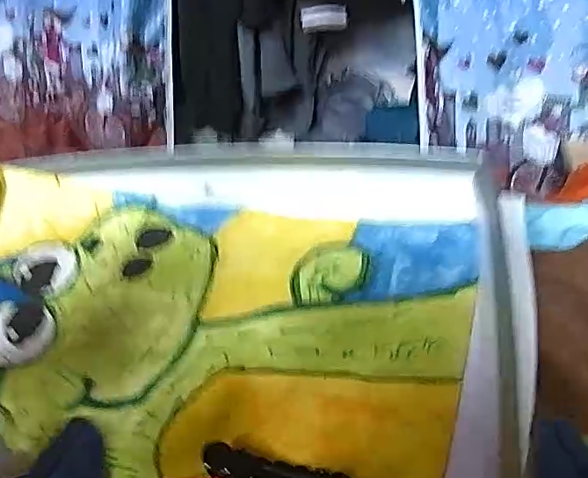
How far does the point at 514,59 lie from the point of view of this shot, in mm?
705
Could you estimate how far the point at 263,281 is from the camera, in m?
0.259
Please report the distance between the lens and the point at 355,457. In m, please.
0.187
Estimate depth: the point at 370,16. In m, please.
0.914
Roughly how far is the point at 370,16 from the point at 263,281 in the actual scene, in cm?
79.5
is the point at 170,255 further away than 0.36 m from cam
No.
